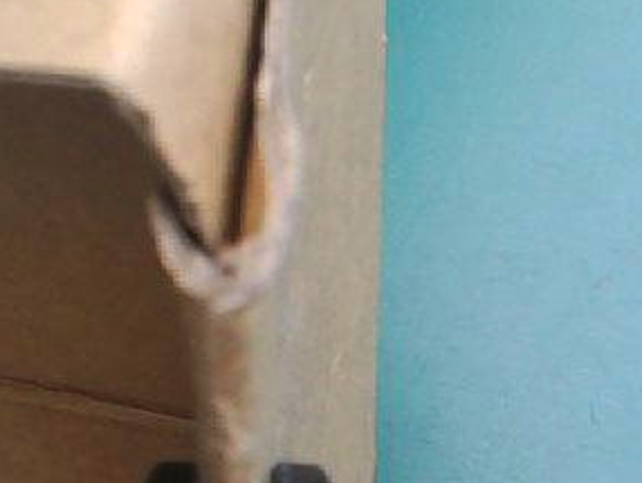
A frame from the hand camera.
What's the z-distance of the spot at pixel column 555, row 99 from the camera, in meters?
0.394 meters

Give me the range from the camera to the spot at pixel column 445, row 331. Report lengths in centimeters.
37.3 centimeters

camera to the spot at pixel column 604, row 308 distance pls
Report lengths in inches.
14.6 inches

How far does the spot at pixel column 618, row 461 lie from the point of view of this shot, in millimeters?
355 millimeters

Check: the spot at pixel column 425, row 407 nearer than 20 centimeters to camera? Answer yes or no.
no

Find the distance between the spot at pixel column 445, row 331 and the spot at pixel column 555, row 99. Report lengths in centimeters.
9.1 centimeters

